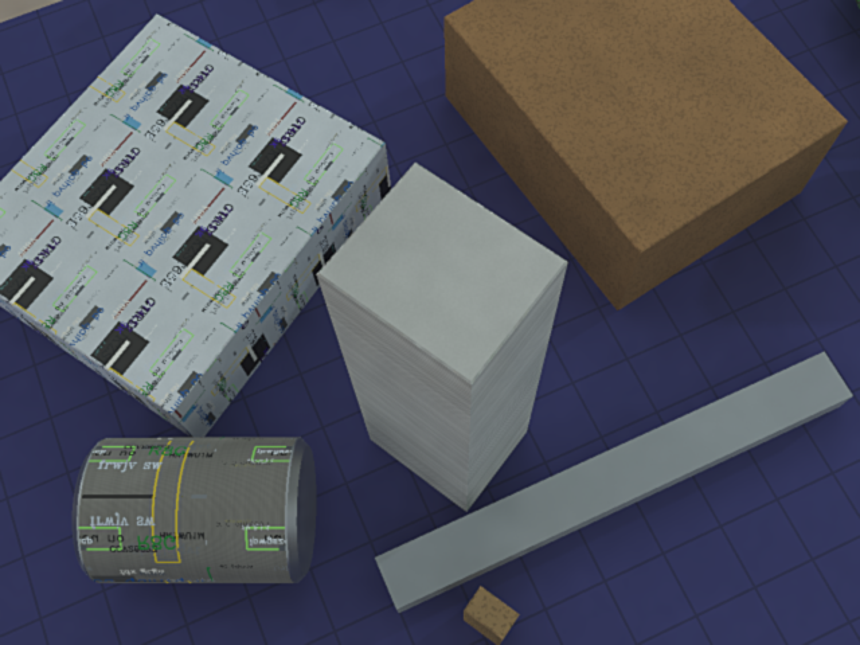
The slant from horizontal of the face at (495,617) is 0 deg.
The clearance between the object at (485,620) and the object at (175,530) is 8 cm.
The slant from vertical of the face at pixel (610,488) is 90 deg.
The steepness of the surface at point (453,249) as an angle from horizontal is 0 deg.
